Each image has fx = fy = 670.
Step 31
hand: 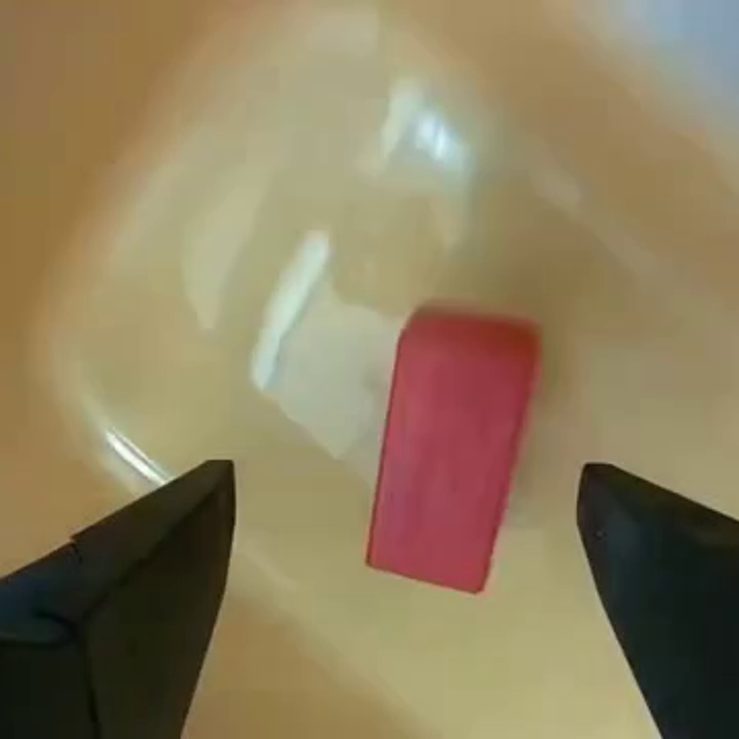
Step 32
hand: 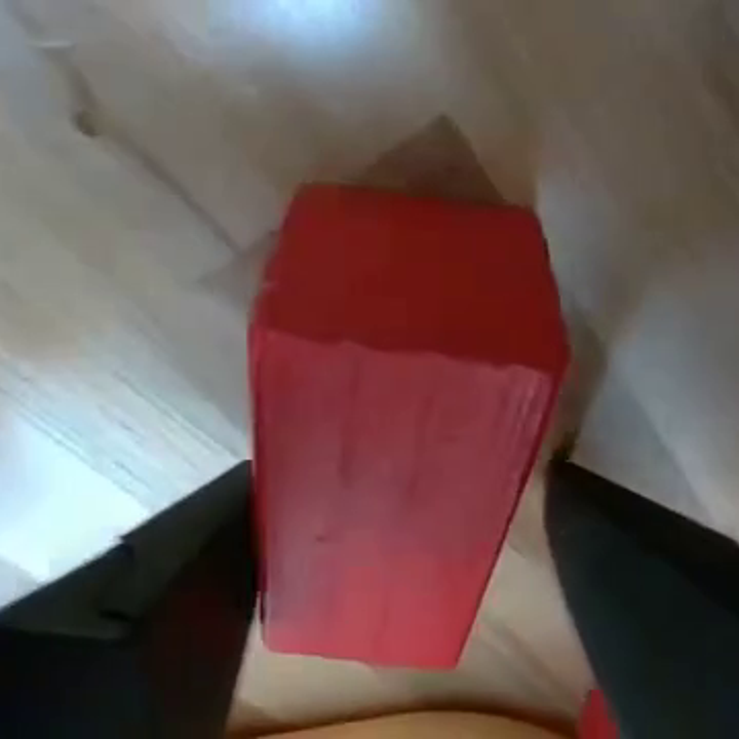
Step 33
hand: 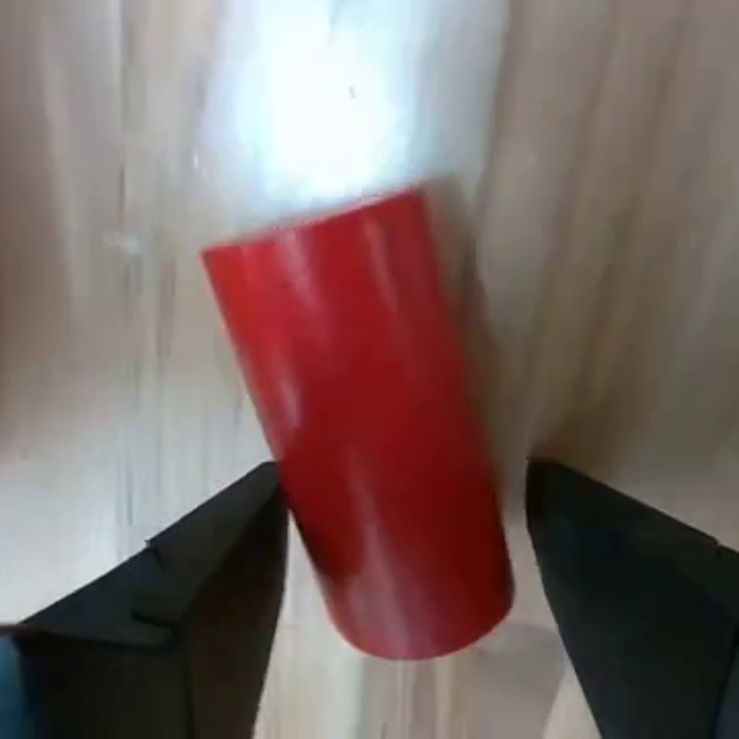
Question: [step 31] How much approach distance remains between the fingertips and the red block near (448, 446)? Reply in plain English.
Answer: 3.8 centimetres.

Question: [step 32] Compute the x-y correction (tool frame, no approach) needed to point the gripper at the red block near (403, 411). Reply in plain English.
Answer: You'd go 0.4 centimetres to the left and 2.7 centimetres up.

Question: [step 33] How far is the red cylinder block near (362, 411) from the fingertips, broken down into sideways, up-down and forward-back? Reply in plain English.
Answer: The move is 0.9 centimetres to the left, 2.2 centimetres up and 1.9 centimetres back.

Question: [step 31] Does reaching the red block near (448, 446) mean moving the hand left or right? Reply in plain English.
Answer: Pretty sure it's right.

